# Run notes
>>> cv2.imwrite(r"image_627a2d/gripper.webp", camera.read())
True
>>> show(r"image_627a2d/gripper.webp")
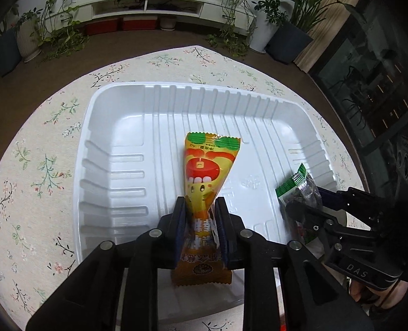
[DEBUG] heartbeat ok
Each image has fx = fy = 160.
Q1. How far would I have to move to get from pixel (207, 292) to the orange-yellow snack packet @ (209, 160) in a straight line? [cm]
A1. Around 14.0 centimetres.

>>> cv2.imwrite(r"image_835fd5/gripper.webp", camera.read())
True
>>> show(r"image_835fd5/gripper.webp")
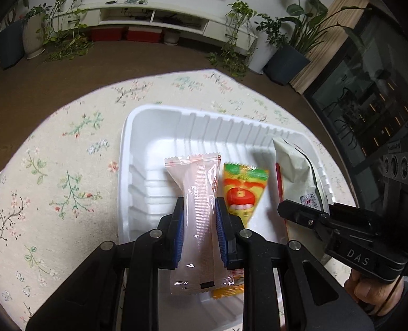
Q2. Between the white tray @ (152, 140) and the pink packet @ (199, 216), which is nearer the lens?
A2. The pink packet, by the look of it.

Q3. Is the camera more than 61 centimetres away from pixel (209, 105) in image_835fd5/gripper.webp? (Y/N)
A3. N.

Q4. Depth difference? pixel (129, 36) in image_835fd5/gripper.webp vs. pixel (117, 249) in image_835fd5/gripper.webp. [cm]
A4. Roughly 115.6 centimetres farther from the camera.

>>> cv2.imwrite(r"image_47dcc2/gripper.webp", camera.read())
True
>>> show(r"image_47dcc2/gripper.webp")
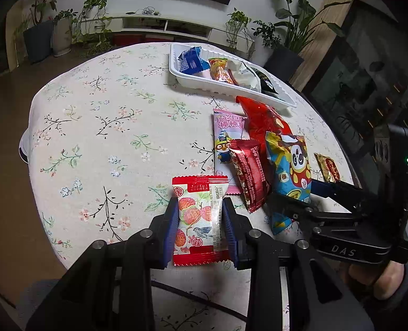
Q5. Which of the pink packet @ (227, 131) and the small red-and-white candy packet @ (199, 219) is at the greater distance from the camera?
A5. Probably the pink packet.

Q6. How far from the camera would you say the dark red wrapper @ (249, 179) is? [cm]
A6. The dark red wrapper @ (249, 179) sits about 16.8 centimetres away.

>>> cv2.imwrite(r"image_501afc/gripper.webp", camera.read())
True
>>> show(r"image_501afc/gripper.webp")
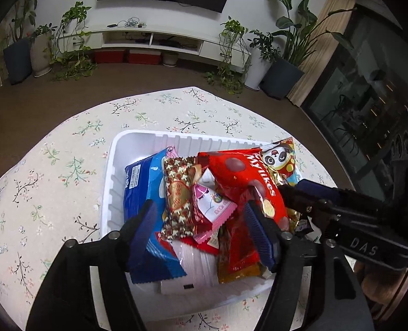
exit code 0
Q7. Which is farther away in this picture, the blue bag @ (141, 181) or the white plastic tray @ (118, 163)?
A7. The white plastic tray is further away.

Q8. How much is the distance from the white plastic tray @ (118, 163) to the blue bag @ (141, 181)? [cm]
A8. Straight line: 5.1 centimetres.

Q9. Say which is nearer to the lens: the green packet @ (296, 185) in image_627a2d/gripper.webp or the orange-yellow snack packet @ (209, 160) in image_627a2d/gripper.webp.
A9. Going with the orange-yellow snack packet.

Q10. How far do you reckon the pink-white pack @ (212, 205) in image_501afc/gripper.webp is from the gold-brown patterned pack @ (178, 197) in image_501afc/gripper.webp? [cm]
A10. Roughly 3.3 centimetres.

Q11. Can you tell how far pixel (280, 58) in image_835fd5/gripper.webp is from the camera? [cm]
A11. I'd estimate 159.9 centimetres.

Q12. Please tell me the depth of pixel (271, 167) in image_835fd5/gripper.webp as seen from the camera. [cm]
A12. Its depth is about 25.5 centimetres.

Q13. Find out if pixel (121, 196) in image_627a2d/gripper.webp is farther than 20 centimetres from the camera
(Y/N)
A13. N.

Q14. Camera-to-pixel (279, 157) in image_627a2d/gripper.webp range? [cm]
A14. About 23.9 centimetres.

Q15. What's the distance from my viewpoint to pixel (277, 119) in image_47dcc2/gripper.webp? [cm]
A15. Looks like 20.6 centimetres.

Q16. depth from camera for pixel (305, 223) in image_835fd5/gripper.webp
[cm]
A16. 14.0 centimetres or so.

